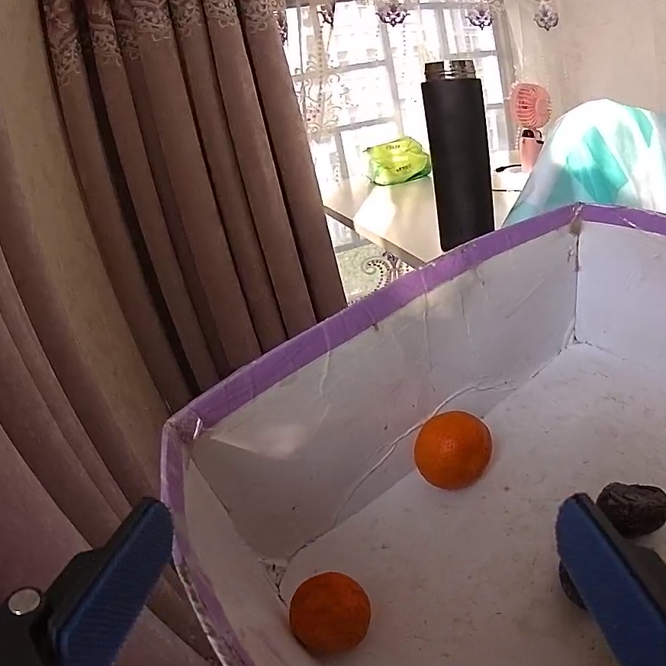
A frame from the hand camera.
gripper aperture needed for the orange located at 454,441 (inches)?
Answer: Close to 1.7 inches.
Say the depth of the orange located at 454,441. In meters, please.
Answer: Approximately 0.247 meters.
